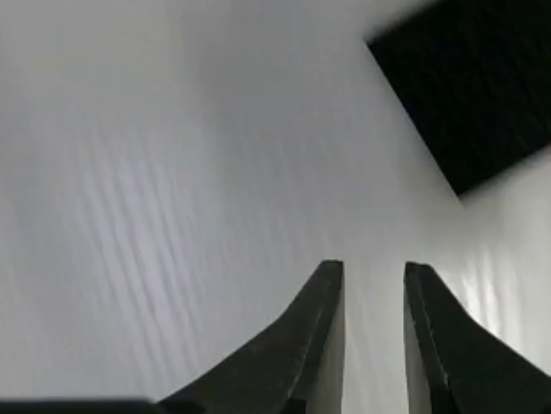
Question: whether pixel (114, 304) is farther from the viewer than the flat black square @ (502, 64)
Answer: Yes

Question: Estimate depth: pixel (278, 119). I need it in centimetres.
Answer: ~17.7 centimetres

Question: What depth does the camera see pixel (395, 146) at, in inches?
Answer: ~6.8 inches

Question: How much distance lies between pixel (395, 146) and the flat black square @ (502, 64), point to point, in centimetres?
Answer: ~3.3 centimetres

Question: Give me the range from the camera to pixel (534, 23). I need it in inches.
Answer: ~6.2 inches

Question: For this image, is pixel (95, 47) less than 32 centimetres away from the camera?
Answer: Yes

